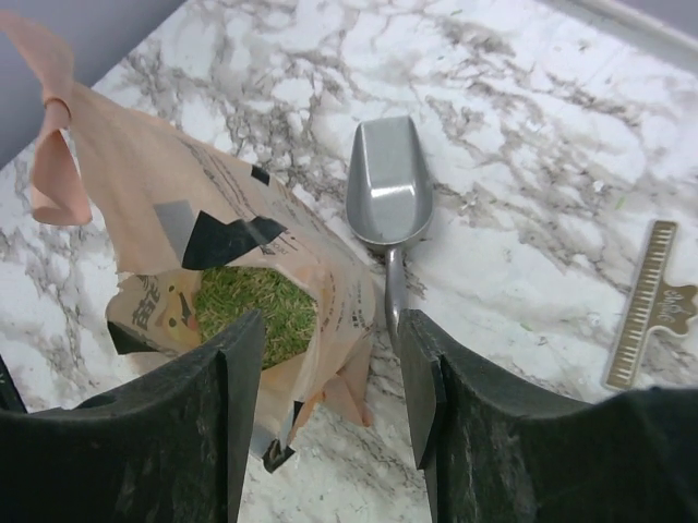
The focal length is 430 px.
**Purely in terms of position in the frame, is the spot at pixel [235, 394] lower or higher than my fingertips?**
Lower

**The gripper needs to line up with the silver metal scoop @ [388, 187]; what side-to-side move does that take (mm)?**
Right 48 millimetres

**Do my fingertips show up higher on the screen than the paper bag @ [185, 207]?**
No

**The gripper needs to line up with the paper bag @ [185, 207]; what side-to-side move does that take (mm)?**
Left 71 millimetres

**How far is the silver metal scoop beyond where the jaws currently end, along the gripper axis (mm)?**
248 millimetres

